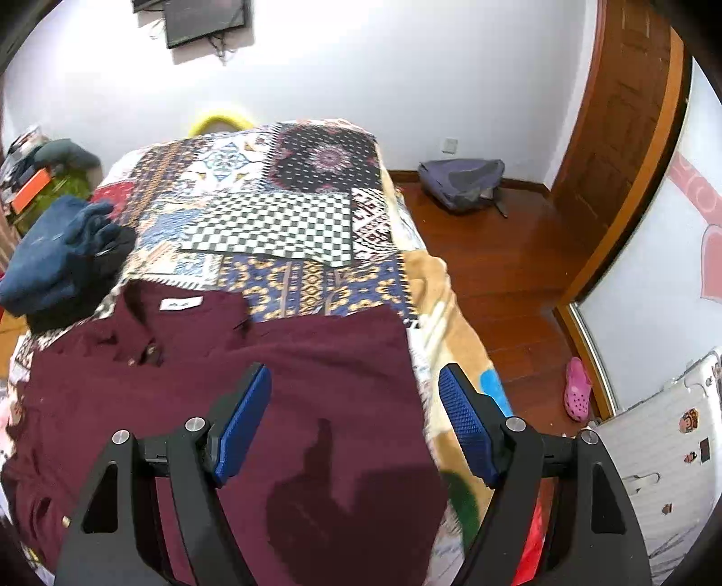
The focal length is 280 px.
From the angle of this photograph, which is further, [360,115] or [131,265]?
[360,115]

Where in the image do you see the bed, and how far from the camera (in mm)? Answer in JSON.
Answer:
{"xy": [271, 226], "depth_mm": 451}

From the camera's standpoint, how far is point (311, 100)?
1116mm

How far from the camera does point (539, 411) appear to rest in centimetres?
73.5

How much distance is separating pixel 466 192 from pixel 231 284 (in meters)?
1.256

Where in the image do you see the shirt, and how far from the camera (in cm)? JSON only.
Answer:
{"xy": [316, 383], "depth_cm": 20.4}

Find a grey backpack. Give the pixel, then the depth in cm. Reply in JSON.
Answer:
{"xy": [460, 183], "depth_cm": 123.7}

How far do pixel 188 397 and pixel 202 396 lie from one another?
1.6cm

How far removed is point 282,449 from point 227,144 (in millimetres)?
660

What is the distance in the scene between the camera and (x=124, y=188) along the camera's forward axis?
0.473m

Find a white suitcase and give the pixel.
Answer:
(668,451)

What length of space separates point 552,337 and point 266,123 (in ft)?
5.454

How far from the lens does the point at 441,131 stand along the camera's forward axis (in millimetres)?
1309

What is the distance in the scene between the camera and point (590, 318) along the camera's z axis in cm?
79.1

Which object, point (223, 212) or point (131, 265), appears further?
point (223, 212)

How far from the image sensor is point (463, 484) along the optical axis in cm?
17.6

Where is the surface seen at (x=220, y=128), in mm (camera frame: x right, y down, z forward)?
(-677, -875, 1120)

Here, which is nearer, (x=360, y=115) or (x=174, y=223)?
(x=174, y=223)

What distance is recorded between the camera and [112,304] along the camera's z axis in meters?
0.321

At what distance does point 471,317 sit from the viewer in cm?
97.3

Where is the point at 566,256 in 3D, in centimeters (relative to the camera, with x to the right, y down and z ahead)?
(121.3, -23.7, 121.8)
